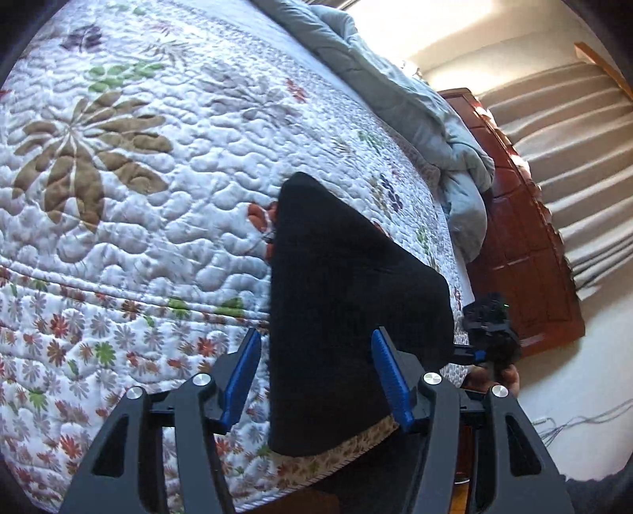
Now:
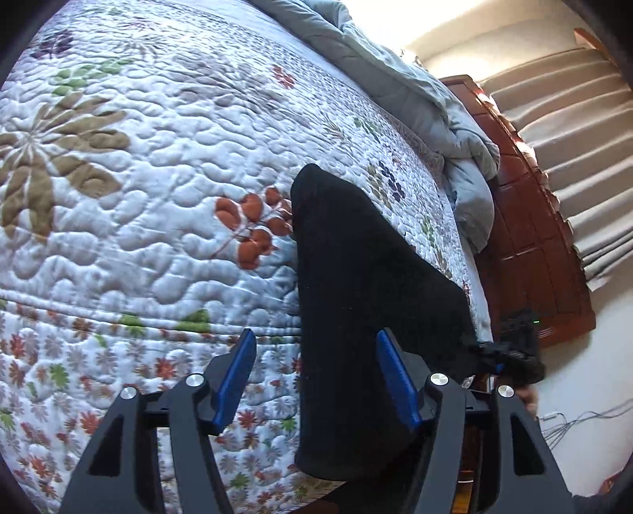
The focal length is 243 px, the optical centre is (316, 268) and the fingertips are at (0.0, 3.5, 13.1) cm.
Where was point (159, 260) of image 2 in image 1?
[203, 253]
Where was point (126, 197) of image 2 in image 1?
[172, 196]
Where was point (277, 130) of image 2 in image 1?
[294, 144]
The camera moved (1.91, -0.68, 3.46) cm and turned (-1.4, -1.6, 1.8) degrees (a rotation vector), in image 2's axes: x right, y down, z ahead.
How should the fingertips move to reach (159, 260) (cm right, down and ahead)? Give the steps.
Same point in image 1: (203, 253)
Lens distortion: too large to triangulate
Estimated depth ≈ 12.4 cm
Right of the camera ≈ -9.4 cm
Down from the camera ≈ -0.5 cm
Offset = (right, down, depth) - fingertips = (-9.4, -0.5, 12.4) - (0.0, 3.5, 13.1) = (-9.4, -4.0, -0.7) cm
If I closed now, would that point be between the fingertips? no
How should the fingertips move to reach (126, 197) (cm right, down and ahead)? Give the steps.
Same point in image 1: (172, 196)
Lens distortion: too large to triangulate
Estimated depth ≈ 11.3 cm
Right of the camera ≈ -12.0 cm
Down from the camera ≈ -4.5 cm
Offset = (right, down, depth) - fingertips = (-12.0, -4.5, 11.3) - (0.0, 3.5, 13.1) = (-12.0, -8.0, -1.8) cm
If I closed now, would that point be between the fingertips? no
